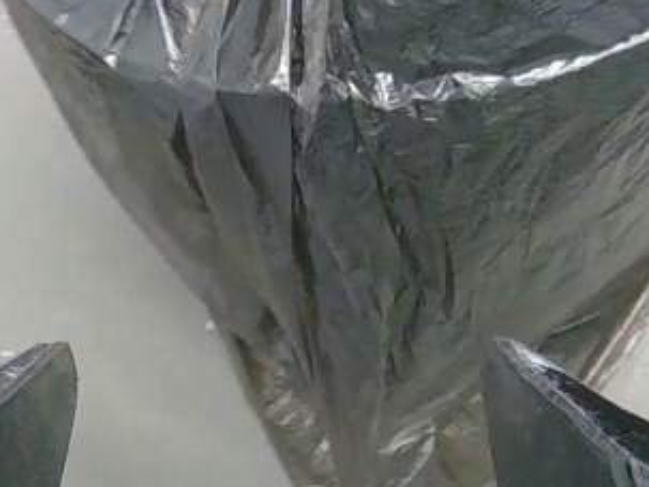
Can you tell how far the point at (258,224) is from the camera? Approximately 18.2 cm
The point at (530,136) is how far from the camera? Approximately 16.3 cm
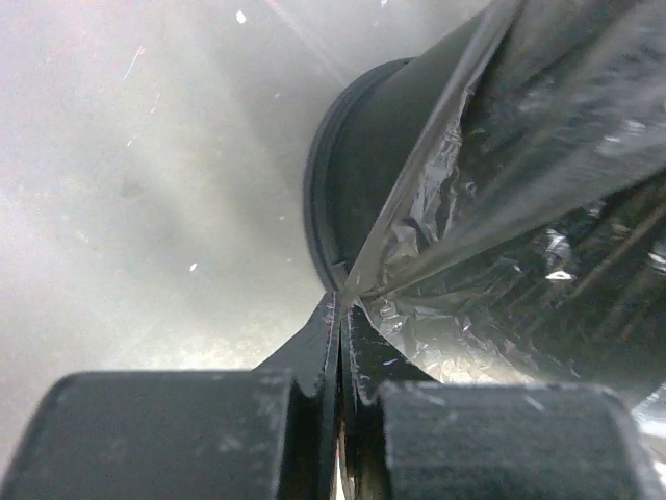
Can you tell how far the point at (85,48) is from the camera? Approximately 21.9 cm
The point at (336,55) is how far from the camera? Approximately 28.5 cm
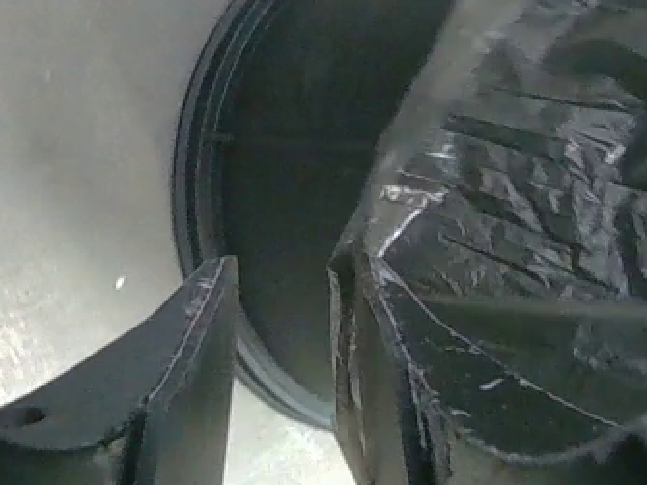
Can you tell how far the point at (182,484) is from the camera? Approximately 8.1 cm
The point at (180,91) is how far from the camera? Approximately 27.8 cm
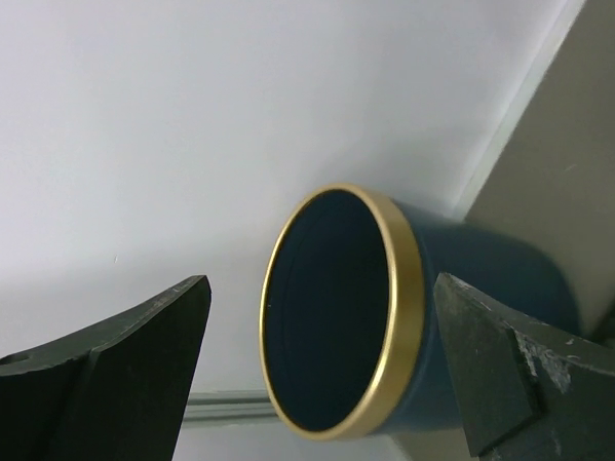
Can you tell how far the point at (329,7) is from the camera? Approximately 39.3 cm
The point at (350,419) is how far from the camera? Approximately 28.1 cm
